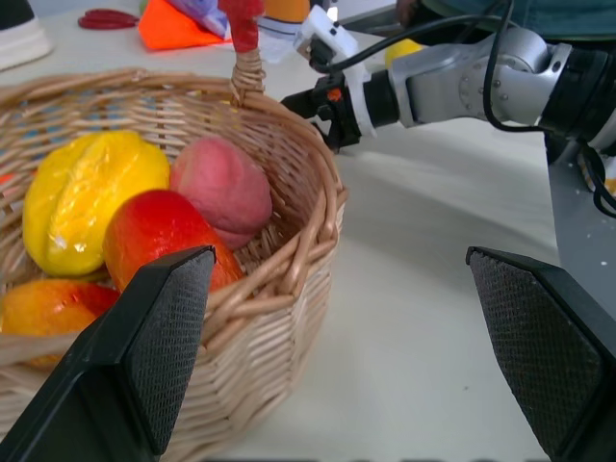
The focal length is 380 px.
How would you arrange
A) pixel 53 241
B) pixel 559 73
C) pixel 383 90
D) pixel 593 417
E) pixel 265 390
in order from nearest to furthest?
pixel 593 417
pixel 265 390
pixel 53 241
pixel 559 73
pixel 383 90

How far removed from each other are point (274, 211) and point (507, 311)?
176mm

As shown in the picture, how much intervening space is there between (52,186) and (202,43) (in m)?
0.442

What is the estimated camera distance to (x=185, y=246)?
0.560 ft

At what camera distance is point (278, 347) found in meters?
0.146

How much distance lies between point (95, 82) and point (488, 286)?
22.5 centimetres

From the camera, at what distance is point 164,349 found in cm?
7.1

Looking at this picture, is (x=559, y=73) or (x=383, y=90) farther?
(x=383, y=90)

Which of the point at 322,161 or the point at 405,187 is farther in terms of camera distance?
the point at 405,187

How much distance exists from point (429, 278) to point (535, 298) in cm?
19.5

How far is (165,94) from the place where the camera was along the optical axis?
9.12 inches

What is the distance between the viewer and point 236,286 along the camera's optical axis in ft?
0.384

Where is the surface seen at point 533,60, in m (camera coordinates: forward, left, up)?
(0.262, -0.157, 0.121)

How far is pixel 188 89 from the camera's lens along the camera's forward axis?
230 millimetres

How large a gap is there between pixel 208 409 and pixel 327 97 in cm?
26.6

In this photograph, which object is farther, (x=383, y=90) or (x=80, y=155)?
(x=383, y=90)

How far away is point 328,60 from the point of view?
0.300 m

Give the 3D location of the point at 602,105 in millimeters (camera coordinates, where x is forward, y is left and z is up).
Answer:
(251, -196, 85)

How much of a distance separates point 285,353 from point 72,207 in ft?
0.450

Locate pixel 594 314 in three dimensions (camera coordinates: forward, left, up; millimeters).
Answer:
(65, -49, -14)

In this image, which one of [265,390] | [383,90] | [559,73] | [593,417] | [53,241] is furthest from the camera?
[383,90]

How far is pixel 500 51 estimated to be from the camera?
26.6cm

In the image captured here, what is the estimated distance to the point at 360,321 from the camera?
0.230 m
